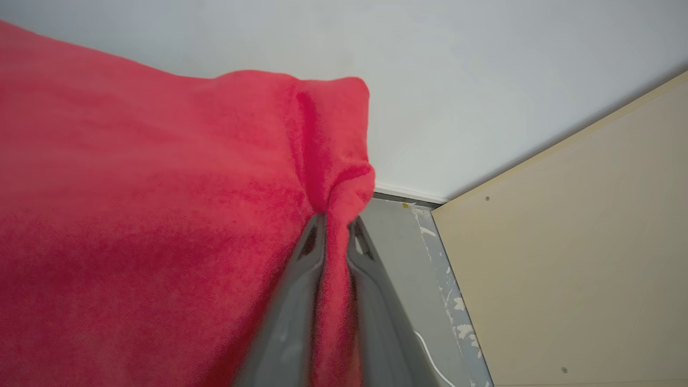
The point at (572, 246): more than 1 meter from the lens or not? no
